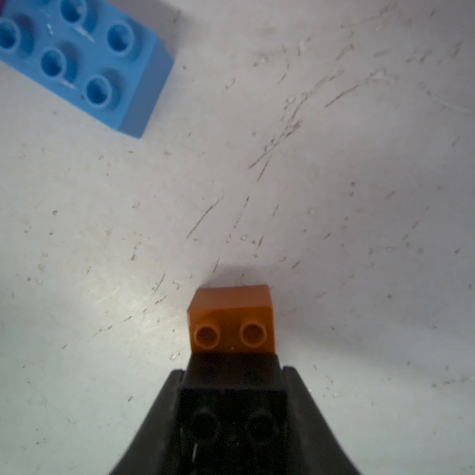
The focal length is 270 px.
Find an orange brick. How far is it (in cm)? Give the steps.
Location: (228, 312)
Endpoints: (188, 323), (273, 318)
Size in pixels = sqrt((273 - 188)**2 + (323 - 318)**2) = 85 px
Real size ~ 3.1 cm
Distance = focal length * real size / size in pixels = 270 * 3.1 / 85 = 9.8 cm
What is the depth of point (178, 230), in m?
0.113
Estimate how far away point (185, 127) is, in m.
0.106
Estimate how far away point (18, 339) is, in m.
0.127
